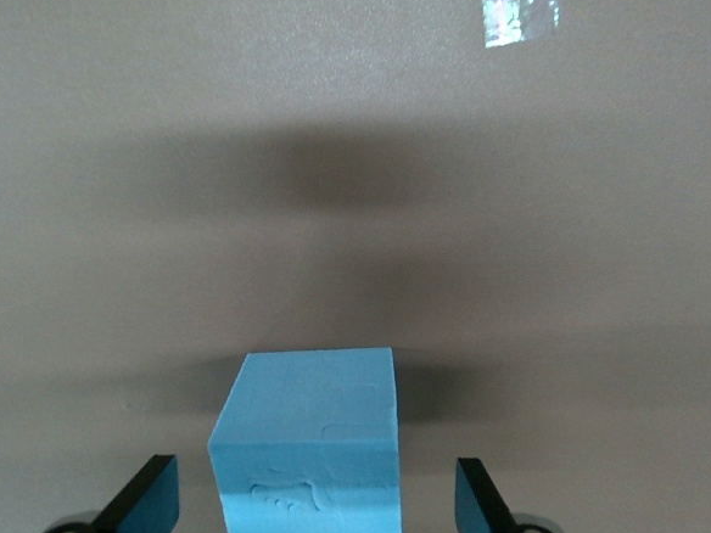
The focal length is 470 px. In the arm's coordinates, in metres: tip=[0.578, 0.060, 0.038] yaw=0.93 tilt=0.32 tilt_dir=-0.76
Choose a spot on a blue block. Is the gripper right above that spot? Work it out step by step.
Blue block: at (308, 472)
Spot straight below the gripper: (318, 467)
Offset right in the image ≈ -0.001 m
Offset up in the image ≈ 0.016 m
Image right, in the arm's axes = (cos(yaw), sin(yaw)) = (cos(0.93), sin(0.93)) = (0.598, 0.802)
Image up, in the arm's axes = (-sin(yaw), cos(yaw)) = (-0.802, 0.598)
Move = offset right · image right + offset up · image up = -0.001 · (0.598, 0.802) + 0.016 · (-0.802, 0.598) = (-0.013, 0.009) m
Goal = tip + move = (0.578, 0.060) + (-0.013, 0.009) = (0.565, 0.069) m
Length of the move = √((-0.013)² + 0.009²) = 0.016 m
Lined up (within 0.02 m)? 0.016 < 0.02, so yes
